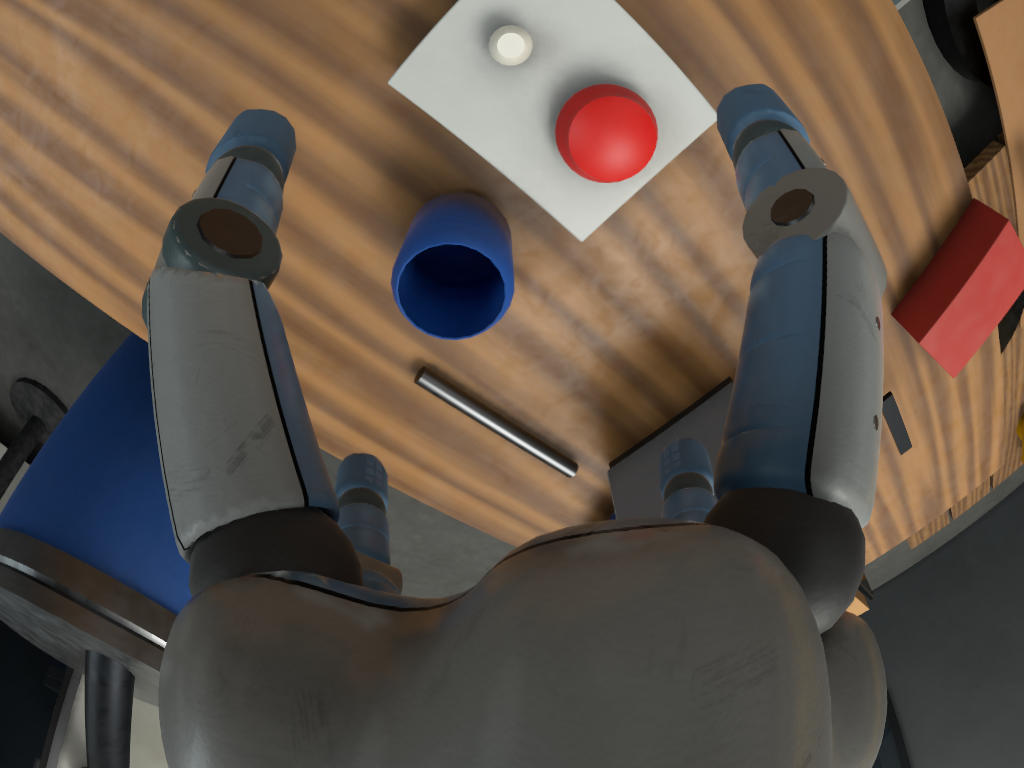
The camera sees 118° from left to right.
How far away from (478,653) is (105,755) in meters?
1.374

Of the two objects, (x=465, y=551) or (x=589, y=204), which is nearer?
(x=589, y=204)

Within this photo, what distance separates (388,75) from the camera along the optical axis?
31.5 centimetres

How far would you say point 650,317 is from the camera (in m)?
0.460

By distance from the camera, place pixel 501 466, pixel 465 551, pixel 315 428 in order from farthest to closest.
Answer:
pixel 465 551 → pixel 501 466 → pixel 315 428

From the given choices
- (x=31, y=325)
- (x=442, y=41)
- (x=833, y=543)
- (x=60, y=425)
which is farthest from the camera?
(x=31, y=325)

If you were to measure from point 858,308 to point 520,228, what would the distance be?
0.369 m

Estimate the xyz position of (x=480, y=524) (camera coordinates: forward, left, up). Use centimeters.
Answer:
(66.5, 4.3, -19.3)

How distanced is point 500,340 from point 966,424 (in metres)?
0.798

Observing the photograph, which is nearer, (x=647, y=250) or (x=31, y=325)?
(x=647, y=250)

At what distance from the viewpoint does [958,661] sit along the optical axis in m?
2.070

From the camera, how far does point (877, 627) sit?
2.742 metres

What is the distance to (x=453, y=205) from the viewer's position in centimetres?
34.5

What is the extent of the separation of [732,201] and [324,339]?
0.403 m

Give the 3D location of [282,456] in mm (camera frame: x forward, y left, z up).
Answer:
(55, 27, -9)

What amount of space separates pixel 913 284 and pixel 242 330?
24.64 inches

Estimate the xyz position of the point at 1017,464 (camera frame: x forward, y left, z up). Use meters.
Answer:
(1.763, -2.902, -0.462)

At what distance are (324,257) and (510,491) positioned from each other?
0.364 metres

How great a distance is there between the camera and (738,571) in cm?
3.1

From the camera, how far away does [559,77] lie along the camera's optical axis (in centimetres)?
27.6

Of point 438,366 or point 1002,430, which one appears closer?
point 438,366

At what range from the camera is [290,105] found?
322 mm

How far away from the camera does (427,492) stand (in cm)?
61.7
